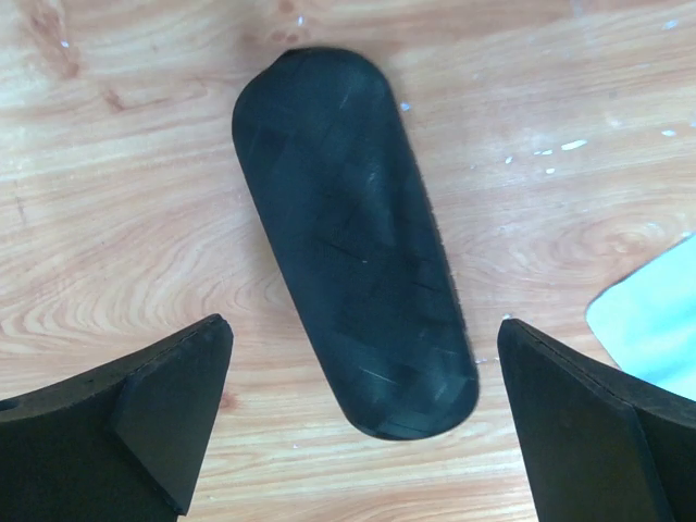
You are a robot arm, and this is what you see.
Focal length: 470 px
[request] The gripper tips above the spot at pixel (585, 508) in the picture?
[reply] yes
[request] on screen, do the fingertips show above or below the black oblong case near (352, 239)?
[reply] below
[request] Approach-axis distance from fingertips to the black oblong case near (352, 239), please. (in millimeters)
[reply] 36 millimeters
